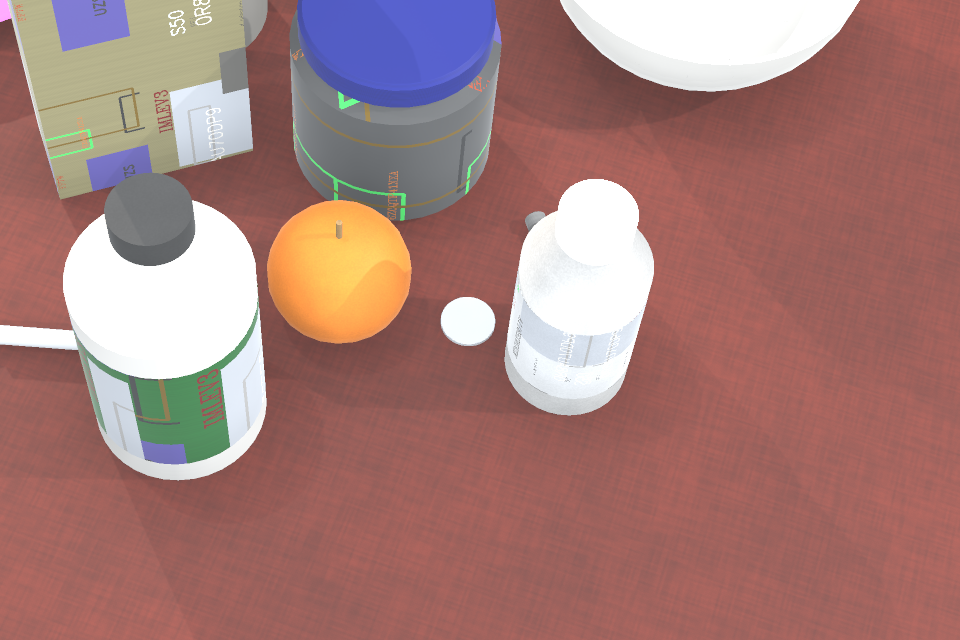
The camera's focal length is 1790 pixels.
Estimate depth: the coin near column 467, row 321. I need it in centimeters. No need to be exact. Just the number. 76
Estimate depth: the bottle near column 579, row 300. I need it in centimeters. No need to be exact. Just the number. 67
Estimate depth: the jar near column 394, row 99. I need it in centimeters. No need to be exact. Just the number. 71
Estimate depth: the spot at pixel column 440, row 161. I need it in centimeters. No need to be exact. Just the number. 75
